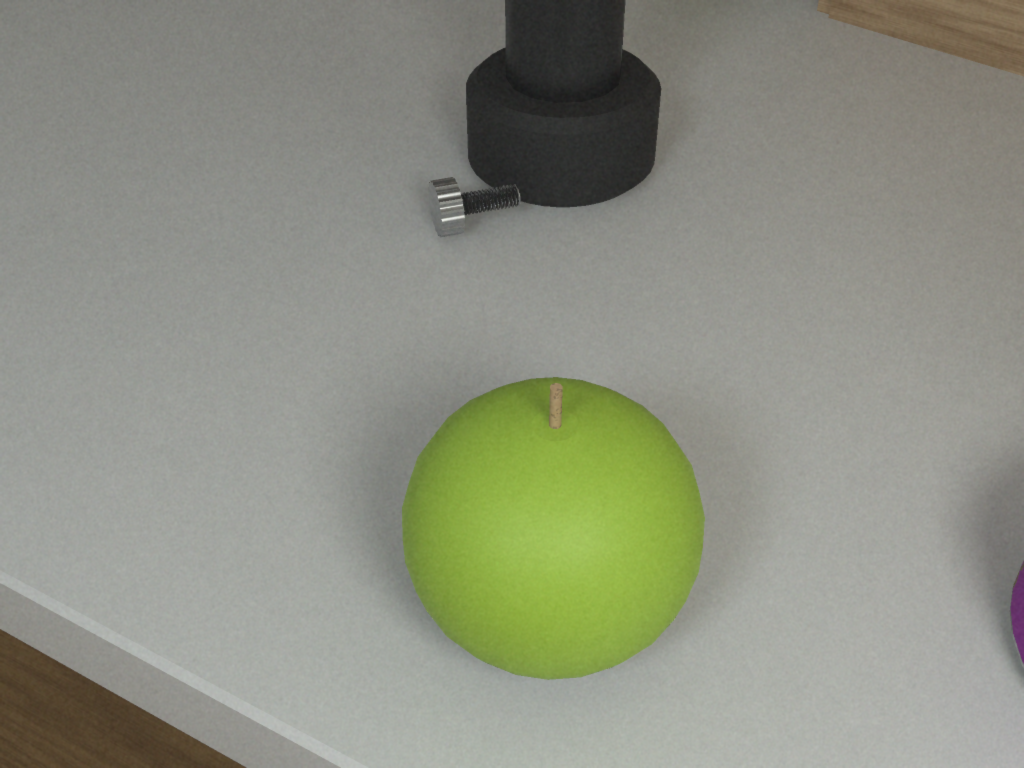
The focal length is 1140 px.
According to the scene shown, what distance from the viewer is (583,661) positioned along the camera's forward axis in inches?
9.01

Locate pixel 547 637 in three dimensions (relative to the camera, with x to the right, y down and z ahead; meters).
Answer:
(0.007, 0.050, 0.222)

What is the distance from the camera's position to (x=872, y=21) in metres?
0.51

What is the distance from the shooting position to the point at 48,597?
274 millimetres

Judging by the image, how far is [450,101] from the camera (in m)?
0.46

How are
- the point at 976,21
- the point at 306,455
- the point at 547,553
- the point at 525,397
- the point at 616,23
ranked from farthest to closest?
the point at 976,21 → the point at 616,23 → the point at 306,455 → the point at 525,397 → the point at 547,553

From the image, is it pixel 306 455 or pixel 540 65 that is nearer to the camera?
pixel 306 455

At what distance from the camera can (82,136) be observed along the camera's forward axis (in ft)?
1.44

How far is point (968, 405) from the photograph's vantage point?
32.3 centimetres

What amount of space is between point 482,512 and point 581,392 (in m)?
0.04

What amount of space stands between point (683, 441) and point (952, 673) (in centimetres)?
9.1

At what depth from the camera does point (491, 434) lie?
23.0cm

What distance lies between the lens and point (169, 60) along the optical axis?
489mm

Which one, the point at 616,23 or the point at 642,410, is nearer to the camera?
the point at 642,410

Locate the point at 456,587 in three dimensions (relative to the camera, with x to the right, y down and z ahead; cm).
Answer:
(-1.1, 4.0, 22.5)

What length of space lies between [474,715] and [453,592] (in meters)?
0.04

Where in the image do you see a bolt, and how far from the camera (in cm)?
(458, 204), 37.5 cm

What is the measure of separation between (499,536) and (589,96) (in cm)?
21.1
